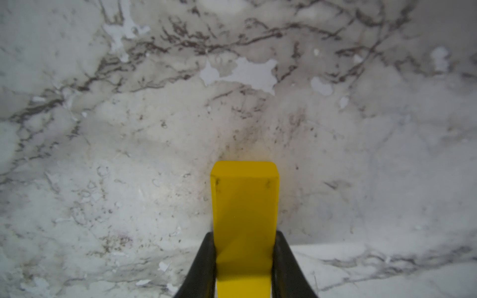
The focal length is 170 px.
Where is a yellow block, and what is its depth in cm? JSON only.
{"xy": [244, 182], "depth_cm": 6.9}
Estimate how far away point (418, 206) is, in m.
0.088
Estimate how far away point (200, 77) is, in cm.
7.3
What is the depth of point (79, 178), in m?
0.091
